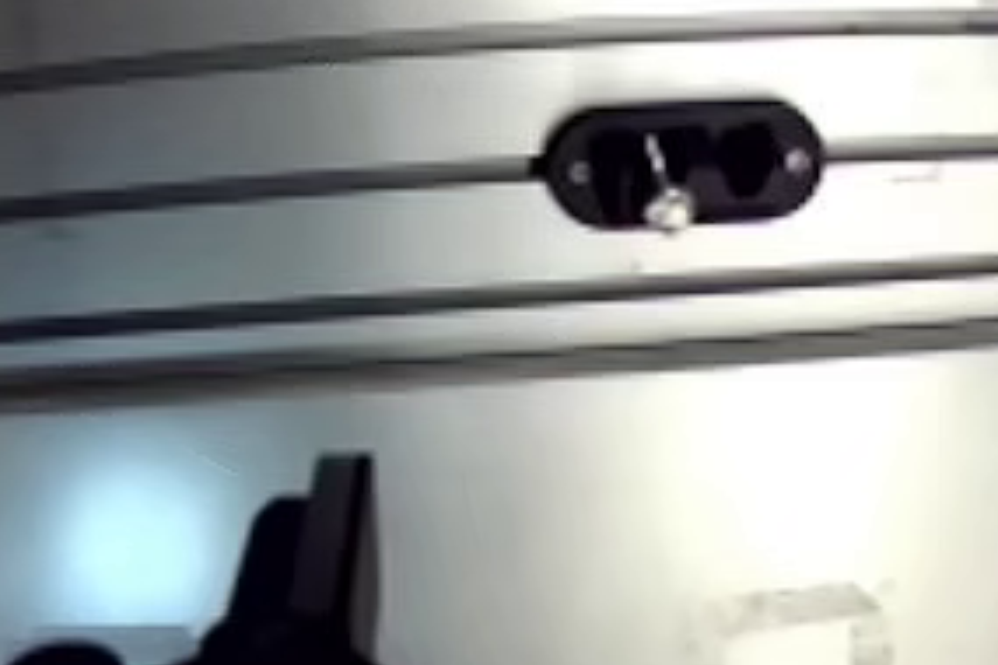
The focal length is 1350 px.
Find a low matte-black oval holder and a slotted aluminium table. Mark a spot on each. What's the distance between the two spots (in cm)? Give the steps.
Low matte-black oval holder: pixel (674, 166), depth ≈ 48.1 cm
Slotted aluminium table: pixel (43, 43), depth ≈ 47.4 cm
Gap across the image ≈ 23.6 cm
Depth gap = 48.1 - 47.4 = 0.7 cm
Straight-line distance = √(gap across the image² + depth gap²) = √(23.6² + 0.7²) = 23.6 cm
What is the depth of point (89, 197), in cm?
50.2
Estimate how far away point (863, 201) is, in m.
0.506
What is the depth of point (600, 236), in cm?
50.8
